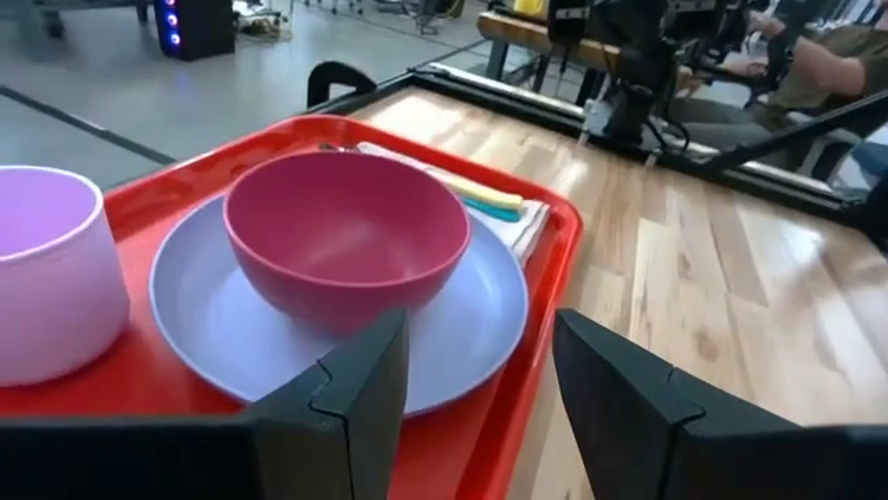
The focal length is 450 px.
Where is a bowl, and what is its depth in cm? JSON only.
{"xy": [350, 229], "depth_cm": 33.9}
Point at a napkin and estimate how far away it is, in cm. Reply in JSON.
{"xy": [519, 234], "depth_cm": 43.0}
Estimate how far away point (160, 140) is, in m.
2.083
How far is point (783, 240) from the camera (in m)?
0.560
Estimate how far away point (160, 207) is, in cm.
38.0
